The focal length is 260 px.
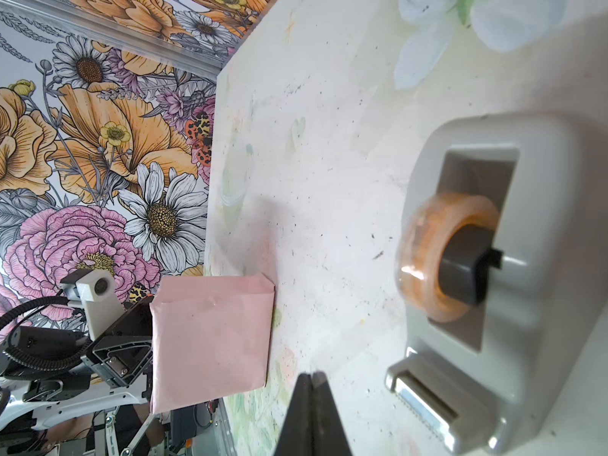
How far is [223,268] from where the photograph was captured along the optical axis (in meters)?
0.607

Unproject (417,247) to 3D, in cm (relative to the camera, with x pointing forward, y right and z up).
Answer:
(8.6, 3.9, -0.6)

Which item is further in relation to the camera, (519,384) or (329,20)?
(329,20)

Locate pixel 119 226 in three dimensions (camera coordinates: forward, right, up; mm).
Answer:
(795, -562, 3)

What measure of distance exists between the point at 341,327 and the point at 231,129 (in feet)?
1.680

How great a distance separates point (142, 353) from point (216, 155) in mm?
532

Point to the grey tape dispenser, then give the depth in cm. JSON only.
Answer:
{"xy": [526, 276], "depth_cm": 6.9}

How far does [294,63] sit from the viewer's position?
32.0 cm

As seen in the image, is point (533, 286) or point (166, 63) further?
point (166, 63)

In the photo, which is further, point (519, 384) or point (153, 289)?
point (153, 289)

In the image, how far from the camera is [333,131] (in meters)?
0.239

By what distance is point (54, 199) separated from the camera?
2.346 ft

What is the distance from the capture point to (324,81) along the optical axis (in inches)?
10.19

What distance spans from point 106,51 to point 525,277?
96.3 centimetres

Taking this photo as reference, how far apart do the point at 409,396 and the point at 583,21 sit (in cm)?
15.3

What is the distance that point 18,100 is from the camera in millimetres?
650

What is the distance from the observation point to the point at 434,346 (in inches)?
4.22

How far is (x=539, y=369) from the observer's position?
3.10 inches
